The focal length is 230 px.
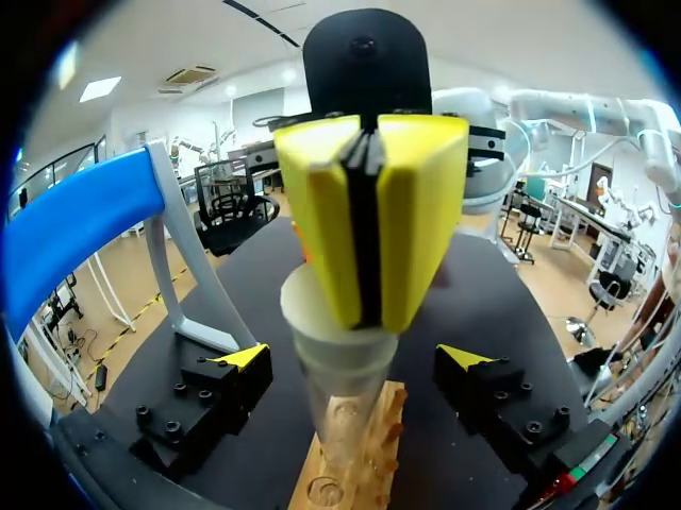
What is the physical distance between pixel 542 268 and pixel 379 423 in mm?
2836

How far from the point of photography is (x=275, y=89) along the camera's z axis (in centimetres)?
401.3

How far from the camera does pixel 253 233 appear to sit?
1329 millimetres

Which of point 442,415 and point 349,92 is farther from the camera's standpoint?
point 442,415

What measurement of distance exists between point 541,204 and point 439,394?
8.029 ft

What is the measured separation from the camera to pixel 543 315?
0.321m

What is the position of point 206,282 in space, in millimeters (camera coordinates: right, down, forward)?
(-147, 17, 197)

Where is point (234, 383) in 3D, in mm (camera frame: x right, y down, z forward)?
(-44, 45, 69)

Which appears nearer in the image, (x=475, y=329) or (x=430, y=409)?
(x=430, y=409)

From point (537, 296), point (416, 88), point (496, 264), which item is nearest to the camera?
point (416, 88)

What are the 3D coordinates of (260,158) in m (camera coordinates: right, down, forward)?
(-0.050, -0.059, 0.107)

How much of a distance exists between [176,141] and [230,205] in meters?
1.280

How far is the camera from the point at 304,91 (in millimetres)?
4023

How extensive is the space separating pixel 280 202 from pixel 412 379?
12.026ft

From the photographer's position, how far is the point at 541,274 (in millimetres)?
1839

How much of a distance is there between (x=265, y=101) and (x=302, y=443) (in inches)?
244.27

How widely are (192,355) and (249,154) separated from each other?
0.289 metres

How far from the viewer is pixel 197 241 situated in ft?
0.606

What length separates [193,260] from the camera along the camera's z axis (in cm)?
18.3

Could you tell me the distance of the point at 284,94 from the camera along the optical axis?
13.382 feet

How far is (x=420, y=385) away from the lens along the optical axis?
23.4 cm

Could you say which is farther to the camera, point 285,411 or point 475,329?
point 475,329

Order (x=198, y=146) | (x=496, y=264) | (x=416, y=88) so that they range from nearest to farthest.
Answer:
(x=416, y=88)
(x=496, y=264)
(x=198, y=146)
